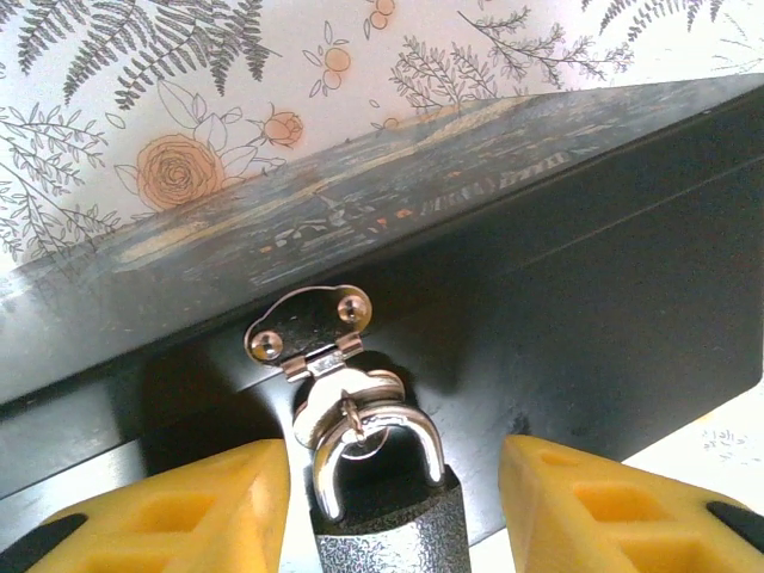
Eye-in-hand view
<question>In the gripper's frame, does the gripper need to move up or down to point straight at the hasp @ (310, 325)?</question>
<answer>up</answer>
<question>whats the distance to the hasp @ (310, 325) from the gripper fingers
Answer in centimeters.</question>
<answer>3</answer>
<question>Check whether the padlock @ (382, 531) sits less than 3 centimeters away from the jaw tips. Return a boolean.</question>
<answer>True</answer>
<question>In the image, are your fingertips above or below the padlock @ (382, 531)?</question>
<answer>Above</answer>
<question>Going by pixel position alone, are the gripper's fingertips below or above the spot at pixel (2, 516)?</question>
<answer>Above</answer>
